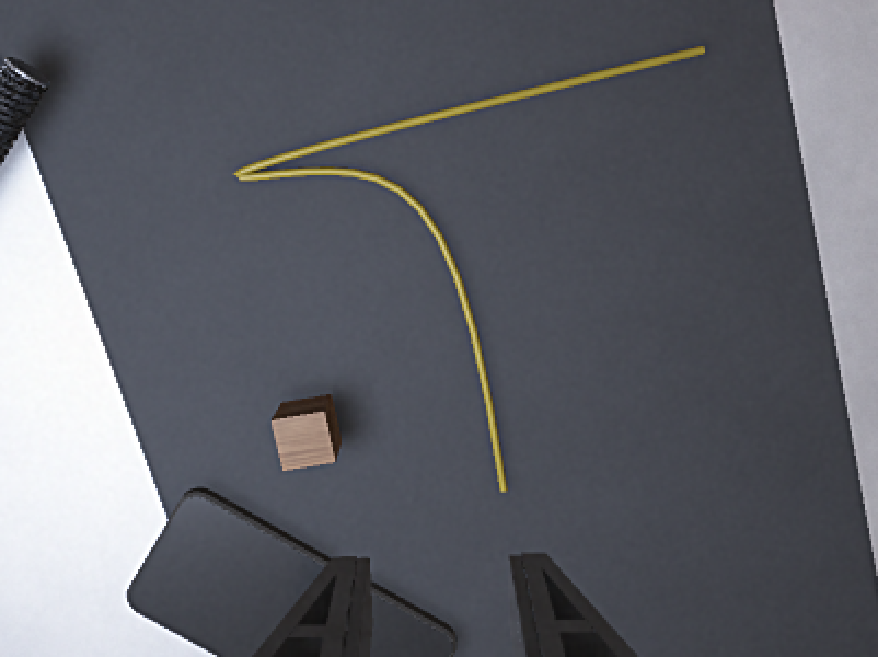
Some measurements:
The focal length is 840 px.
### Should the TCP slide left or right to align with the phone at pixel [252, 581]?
Left.

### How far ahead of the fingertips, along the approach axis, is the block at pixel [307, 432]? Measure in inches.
8.8 inches.

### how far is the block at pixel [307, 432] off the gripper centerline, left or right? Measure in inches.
Left: 2.2 inches.

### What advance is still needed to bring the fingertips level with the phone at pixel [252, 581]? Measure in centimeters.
23.7 centimeters.

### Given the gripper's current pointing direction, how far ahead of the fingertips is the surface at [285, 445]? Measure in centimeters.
22.4 centimeters.

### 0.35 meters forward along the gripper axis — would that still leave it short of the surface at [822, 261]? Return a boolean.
False

